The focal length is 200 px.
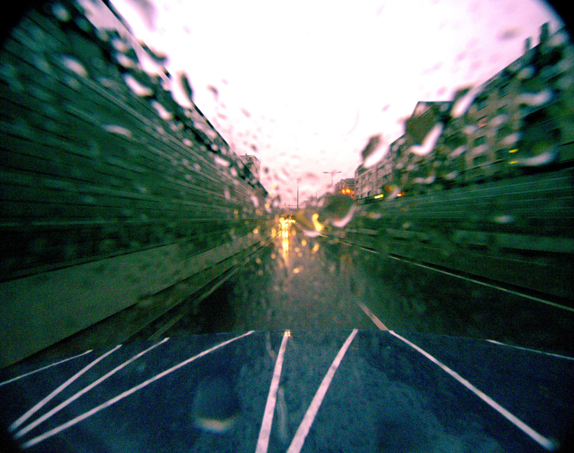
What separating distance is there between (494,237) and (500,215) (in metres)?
1.53

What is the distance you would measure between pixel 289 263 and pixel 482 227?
49.6 ft

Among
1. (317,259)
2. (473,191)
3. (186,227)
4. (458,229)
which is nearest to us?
(186,227)

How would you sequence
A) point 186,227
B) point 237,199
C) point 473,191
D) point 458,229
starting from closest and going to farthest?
1. point 186,227
2. point 237,199
3. point 473,191
4. point 458,229

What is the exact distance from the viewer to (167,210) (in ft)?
15.6

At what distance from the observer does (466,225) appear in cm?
1589

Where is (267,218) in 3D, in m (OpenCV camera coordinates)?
(-2.67, -1.28, 26.28)

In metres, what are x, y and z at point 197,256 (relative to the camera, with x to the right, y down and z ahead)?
(-2.80, 0.86, 6.21)

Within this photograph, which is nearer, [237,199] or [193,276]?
[193,276]

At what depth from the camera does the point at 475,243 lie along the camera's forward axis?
15.1m

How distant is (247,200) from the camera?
14.0m

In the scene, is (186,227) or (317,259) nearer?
(186,227)

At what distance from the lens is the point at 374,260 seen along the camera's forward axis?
9305 millimetres

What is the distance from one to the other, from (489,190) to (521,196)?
2.09 metres

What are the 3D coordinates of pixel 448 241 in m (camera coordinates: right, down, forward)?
(14.06, 1.11, 17.69)

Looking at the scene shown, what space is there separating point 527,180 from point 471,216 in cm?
416

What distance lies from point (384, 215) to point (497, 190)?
16.3m

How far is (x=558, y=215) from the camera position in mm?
10470

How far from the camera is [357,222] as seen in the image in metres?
42.2

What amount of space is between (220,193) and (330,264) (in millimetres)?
5505

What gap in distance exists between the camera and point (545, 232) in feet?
36.0

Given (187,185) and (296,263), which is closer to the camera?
(187,185)

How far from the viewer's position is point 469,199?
1569 centimetres
